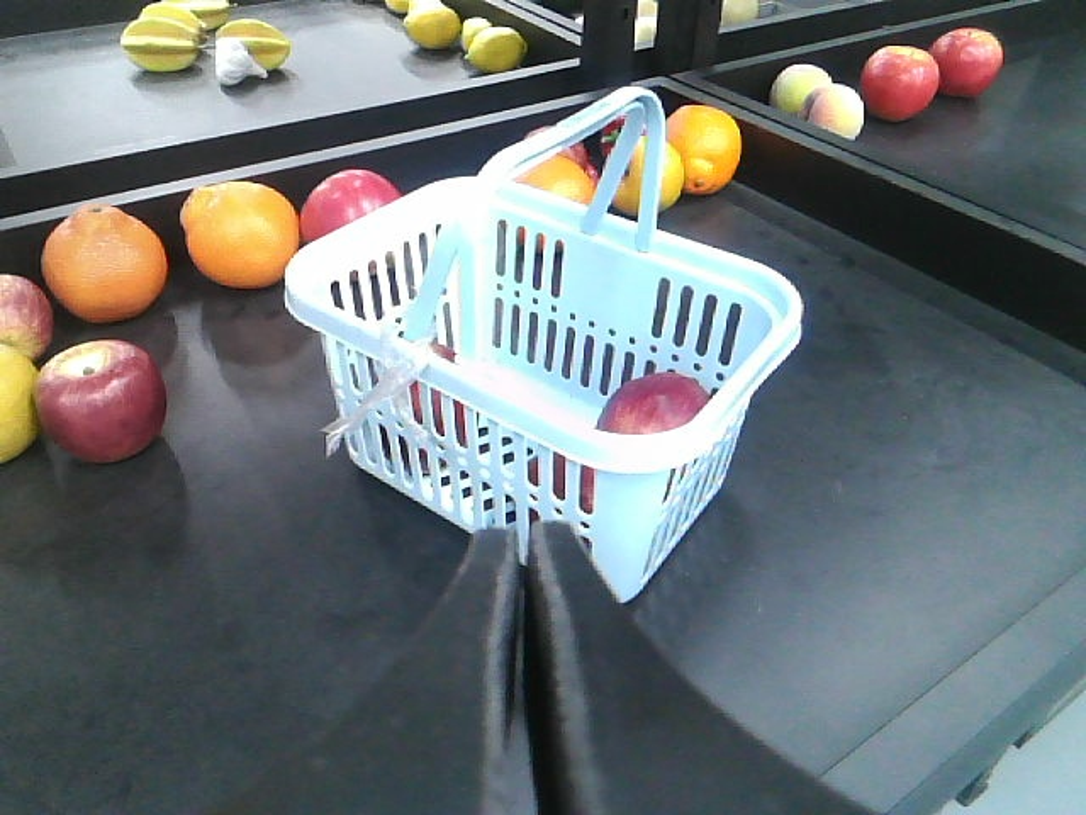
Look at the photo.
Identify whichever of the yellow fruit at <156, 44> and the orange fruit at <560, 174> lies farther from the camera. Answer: the yellow fruit
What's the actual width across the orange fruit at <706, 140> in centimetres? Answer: 6.9 centimeters
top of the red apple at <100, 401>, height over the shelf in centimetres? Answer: 6.5 centimeters
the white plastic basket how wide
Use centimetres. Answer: 28.1 centimeters
